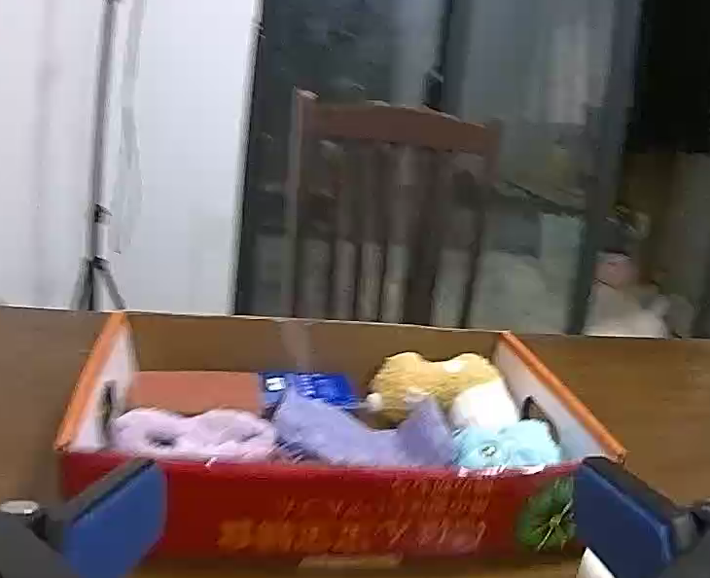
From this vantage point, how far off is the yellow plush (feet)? 1.8
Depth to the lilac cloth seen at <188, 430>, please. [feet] 1.4
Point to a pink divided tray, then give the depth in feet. No pink divided tray in view
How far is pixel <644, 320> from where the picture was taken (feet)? 9.1
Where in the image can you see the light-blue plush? <504, 444>
